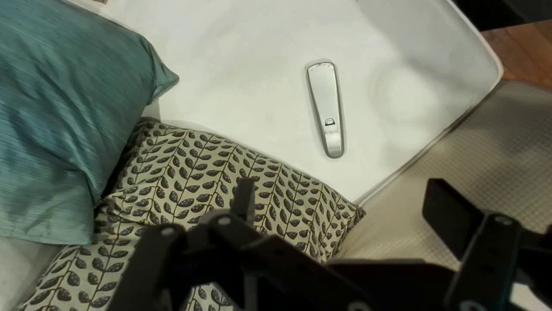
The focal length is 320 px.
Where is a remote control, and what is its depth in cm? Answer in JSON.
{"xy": [325, 103], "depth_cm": 54.1}
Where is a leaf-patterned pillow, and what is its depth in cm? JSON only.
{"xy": [207, 186], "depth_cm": 49.3}
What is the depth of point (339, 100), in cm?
54.2
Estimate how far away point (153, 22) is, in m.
0.530
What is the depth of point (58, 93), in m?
0.435
